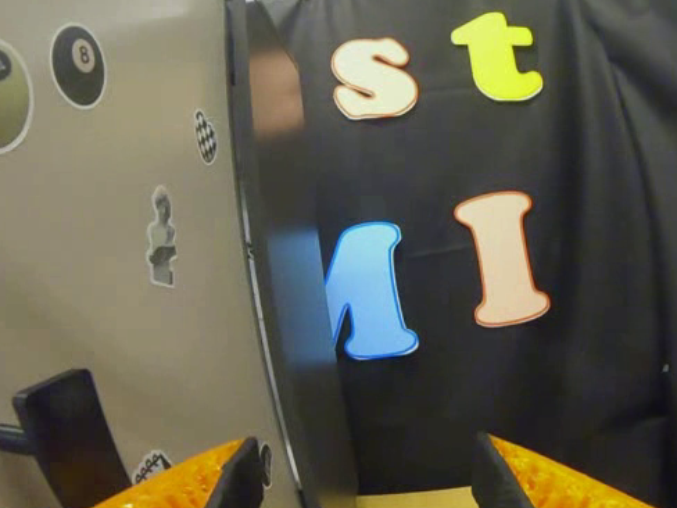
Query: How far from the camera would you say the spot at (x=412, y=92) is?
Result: 91.7 cm
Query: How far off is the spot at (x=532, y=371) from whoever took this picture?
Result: 85.5 cm
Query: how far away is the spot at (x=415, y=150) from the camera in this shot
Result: 90.2 cm
